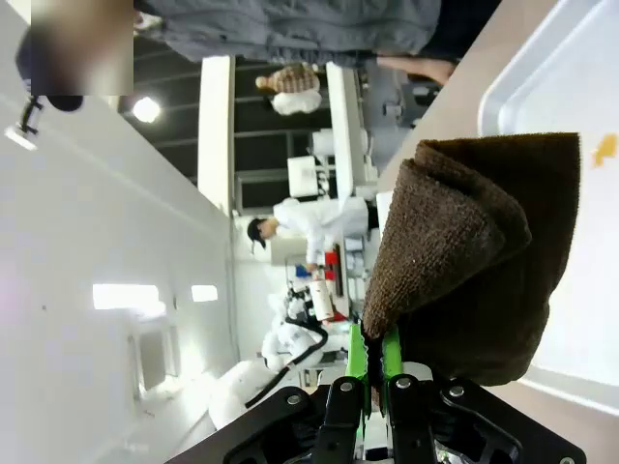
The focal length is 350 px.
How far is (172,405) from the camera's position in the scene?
3117mm

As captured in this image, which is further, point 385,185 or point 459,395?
point 385,185

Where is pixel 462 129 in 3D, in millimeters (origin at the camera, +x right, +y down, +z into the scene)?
(252, -180, 504)

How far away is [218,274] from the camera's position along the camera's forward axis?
5470mm

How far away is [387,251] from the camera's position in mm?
127

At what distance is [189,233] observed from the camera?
14.170 feet

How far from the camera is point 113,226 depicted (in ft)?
8.234

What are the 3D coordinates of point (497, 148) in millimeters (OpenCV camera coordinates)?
(71, -35, 114)

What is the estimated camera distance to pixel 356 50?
593 millimetres

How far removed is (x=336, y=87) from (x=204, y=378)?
146.73 inches

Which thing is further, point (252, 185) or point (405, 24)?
point (252, 185)

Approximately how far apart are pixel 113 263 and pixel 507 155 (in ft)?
9.294

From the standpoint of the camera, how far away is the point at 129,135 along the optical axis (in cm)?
279.5

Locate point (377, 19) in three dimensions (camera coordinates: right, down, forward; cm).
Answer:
(12.1, -36.7, 49.3)

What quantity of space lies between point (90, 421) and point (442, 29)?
8.530 feet

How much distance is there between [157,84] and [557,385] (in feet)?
23.719

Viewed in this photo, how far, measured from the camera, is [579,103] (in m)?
0.236

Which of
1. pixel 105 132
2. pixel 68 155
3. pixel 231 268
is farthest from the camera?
pixel 231 268

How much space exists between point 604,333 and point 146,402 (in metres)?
3.182

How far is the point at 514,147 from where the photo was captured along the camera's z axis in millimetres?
113

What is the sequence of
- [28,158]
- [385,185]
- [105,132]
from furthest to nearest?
[105,132], [28,158], [385,185]

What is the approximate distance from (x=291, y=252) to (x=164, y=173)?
2.854 m

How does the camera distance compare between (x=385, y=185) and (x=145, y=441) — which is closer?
(x=385, y=185)
